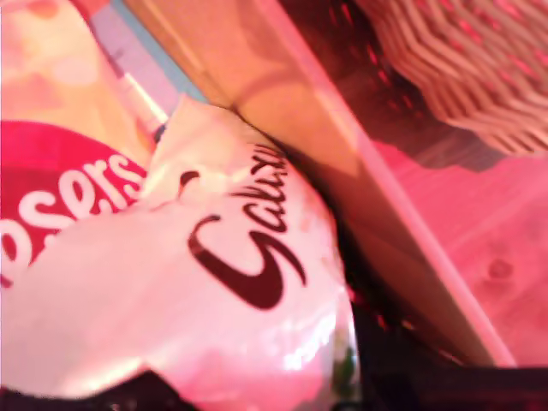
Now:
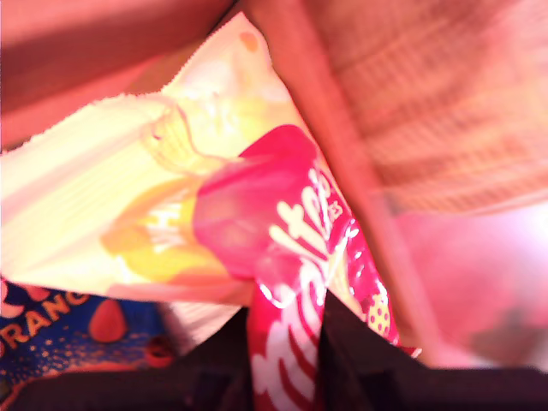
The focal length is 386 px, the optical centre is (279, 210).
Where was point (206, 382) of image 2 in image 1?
on the gripper
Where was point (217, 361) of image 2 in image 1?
on the gripper
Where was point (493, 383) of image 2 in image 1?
on the gripper
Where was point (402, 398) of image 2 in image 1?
on the gripper
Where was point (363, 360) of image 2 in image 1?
on the gripper
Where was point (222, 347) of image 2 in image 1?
on the gripper
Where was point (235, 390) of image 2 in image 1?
on the gripper
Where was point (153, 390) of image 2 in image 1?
on the gripper
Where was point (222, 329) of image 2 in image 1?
on the gripper
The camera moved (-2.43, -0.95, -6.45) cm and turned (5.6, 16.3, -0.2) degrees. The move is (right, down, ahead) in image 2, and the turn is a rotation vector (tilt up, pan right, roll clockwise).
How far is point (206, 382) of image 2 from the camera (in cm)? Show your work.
Same point in image 1: it moves with the camera, so can't triangulate
Depth by eye ≈ 6.2 cm
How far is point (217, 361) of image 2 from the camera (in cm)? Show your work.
Same point in image 1: it moves with the camera, so can't triangulate
Depth by eye ≈ 8.2 cm
